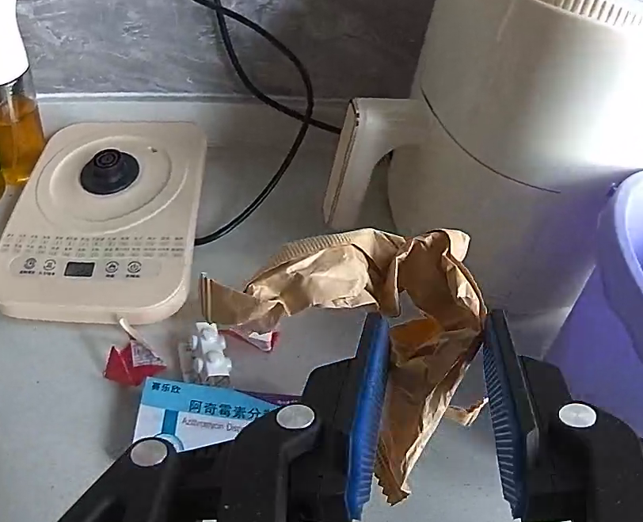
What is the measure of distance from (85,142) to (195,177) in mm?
132

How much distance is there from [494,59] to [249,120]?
0.283 m

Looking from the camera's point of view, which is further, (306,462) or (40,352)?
(40,352)

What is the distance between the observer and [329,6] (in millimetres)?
405

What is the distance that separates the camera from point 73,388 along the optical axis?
0.300 m

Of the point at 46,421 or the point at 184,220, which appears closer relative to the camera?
the point at 46,421

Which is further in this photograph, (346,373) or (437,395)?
(437,395)

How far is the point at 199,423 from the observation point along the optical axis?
0.275m

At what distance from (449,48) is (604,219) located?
0.154 m

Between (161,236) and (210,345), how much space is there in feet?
0.333

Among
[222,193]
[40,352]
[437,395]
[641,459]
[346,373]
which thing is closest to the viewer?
[641,459]

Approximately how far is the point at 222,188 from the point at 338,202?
0.132m

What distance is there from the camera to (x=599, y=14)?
0.639ft

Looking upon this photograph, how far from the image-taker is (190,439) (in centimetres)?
26.7

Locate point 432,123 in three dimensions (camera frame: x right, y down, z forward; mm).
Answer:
(75, -94, 319)

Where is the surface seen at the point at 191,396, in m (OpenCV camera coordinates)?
(-0.082, 0.083, 0.286)

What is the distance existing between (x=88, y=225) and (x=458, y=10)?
12.59 inches

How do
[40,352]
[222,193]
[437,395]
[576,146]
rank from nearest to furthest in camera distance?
[437,395] → [576,146] → [40,352] → [222,193]

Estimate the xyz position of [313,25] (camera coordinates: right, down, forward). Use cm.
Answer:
(-1.4, -21.6, 41.8)

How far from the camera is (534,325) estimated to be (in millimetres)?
367

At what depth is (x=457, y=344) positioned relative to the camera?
0.121 meters

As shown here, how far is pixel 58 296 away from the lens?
315mm

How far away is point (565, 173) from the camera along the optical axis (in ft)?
0.852
